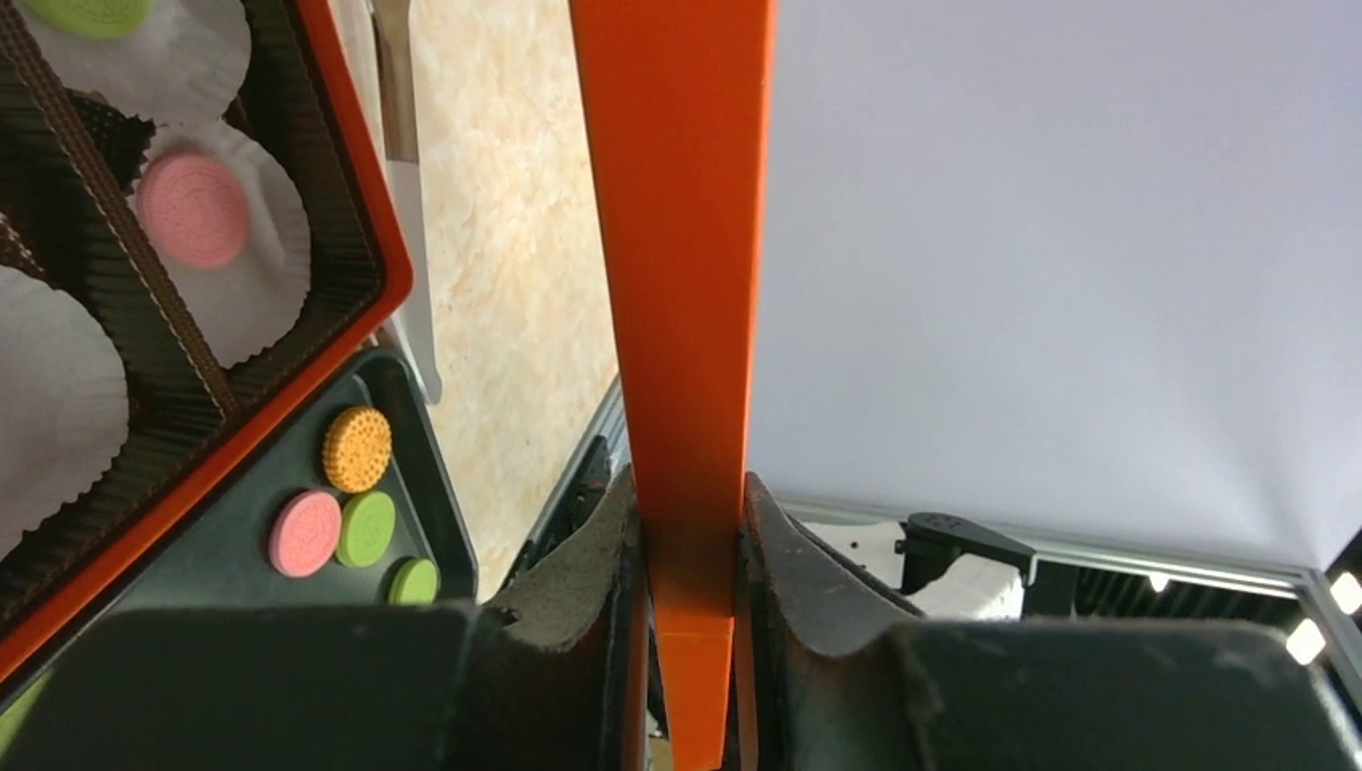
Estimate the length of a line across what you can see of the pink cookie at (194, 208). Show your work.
True size ~ 4.5 cm
Edges: (194, 151), (194, 267)
Size in the image = 267 - 151 = 116 px
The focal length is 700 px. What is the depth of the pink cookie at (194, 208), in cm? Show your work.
Depth = focal length * true size / size in the image = 700 * 4.5 / 116 = 27.2 cm
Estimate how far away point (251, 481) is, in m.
0.33
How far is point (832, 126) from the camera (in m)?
0.75
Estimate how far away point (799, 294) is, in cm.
88.0
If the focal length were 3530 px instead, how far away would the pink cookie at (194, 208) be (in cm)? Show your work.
Depth = focal length * true size / size in the image = 3530 * 4.5 / 116 = 136.9 cm
